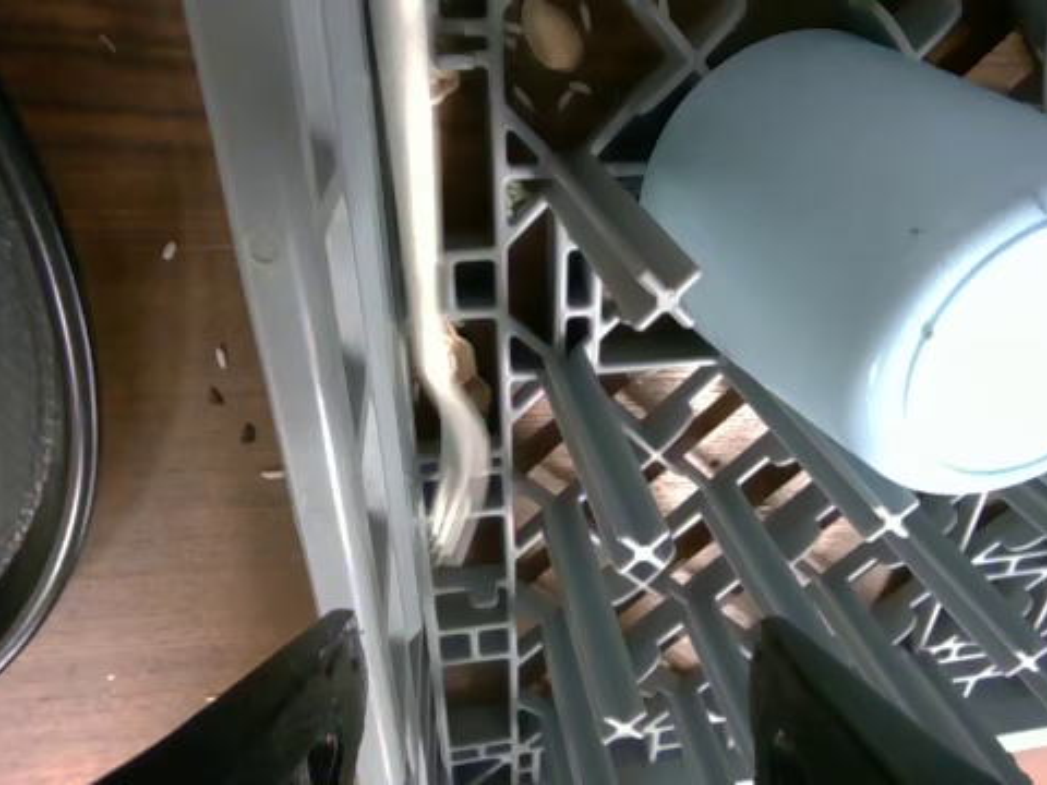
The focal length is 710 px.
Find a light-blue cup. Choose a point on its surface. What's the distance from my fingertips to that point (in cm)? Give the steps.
Where the fingertips would meet: pixel (544, 652), depth ≈ 9.5 cm
Light-blue cup: pixel (925, 260), depth ≈ 10.3 cm
Ahead = object depth − fingertip depth = 10.3 − 9.5 = 0.8 cm
Right of the fingertips ≈ 5.6 cm
Down from the fingertips ≈ -5.4 cm
Straight-line distance = √(ahead² + right² + down²) = √(0.8² + 5.6² + (-5.4)²) = 7.8 cm
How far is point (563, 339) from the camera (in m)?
0.196
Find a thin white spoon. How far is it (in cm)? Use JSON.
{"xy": [435, 328], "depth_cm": 19.1}
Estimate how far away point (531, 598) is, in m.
0.256
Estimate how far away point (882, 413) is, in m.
0.113
